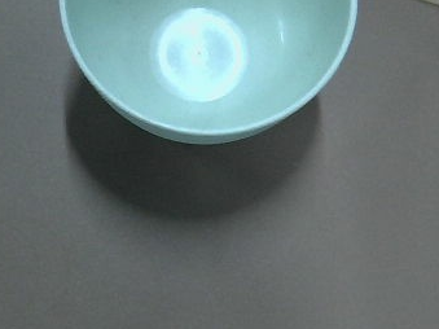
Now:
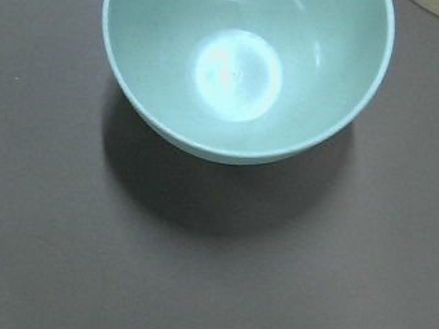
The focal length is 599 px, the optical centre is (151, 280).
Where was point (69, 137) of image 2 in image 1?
[31, 119]
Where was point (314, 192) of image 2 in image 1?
[281, 172]
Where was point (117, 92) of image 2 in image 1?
[76, 71]
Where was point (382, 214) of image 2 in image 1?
[350, 194]
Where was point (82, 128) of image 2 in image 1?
[44, 110]
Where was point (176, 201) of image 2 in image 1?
[141, 183]
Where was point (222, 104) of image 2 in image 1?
[186, 83]
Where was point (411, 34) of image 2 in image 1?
[378, 12]
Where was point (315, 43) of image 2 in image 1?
[280, 20]
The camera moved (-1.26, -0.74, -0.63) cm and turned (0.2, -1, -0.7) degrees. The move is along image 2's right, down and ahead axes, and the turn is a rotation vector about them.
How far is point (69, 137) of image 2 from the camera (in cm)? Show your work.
In image 1: (31, 119)
Lens distortion: small
Corrected for the turn = (31, 119) rotated by (-0.2, 1, 0.7) degrees = (44, 120)
Disparity in x = 44 − 69 = -25 px
Pixels from centre = 44 − 151 = -107 px
Depth = (focal length × move right − pixels from centre × move ahead) / disparity = (599 × (-1.26) − (-107) × (-0.63)) / (-25) = (-754.74 − 67.41) / (-25) = -822.15 / (-25) = 32.9 cm
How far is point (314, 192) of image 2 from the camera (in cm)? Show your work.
In image 1: (281, 172)
Lens distortion: small
Corrected for the turn = (281, 172) rotated by (-0.2, 1, 0.7) degrees = (293, 175)
Disparity in x = 293 − 314 = -21 px
Pixels from centre = 293 − 151 = 142 px
Depth = (focal length × move right − pixels from centre × move ahead) / disparity = (599 × (-1.26) − 142 × (-0.63)) / (-21) = (-754.74 − (-89.46)) / (-21) = -665.28 / (-21) = 31.7 cm
